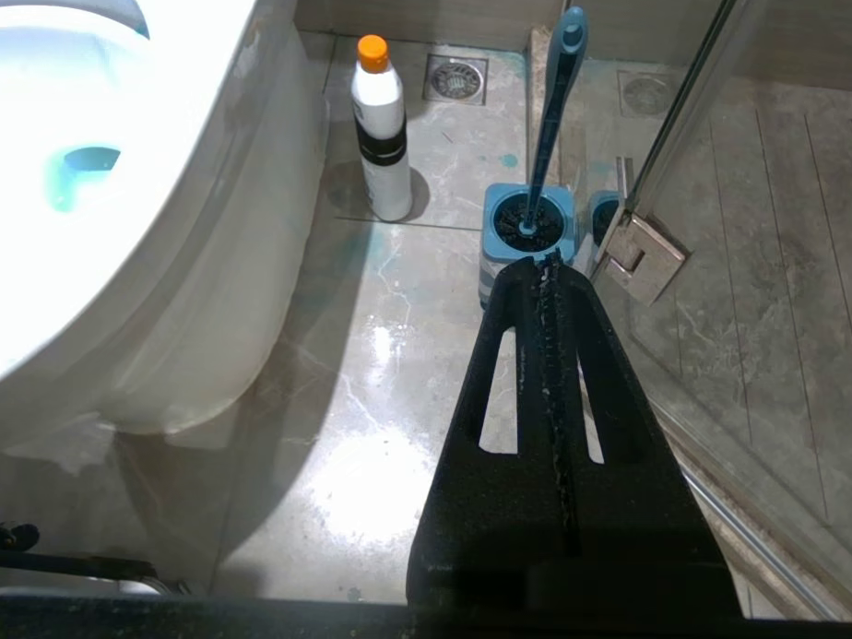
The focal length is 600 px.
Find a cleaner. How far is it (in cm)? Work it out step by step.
Location: (379, 107)
Opposite edges: (357, 130), (404, 125)
Size in pixels = sqrt((404 - 357)^2 + (130 - 125)^2) = 47 px
True size: about 5.6 cm
Distance from the camera = focal length * true size / size in pixels = 600 * 5.6 / 47 = 71.5 cm
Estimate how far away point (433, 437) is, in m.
0.72
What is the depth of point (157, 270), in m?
0.39
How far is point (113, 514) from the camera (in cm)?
66.8
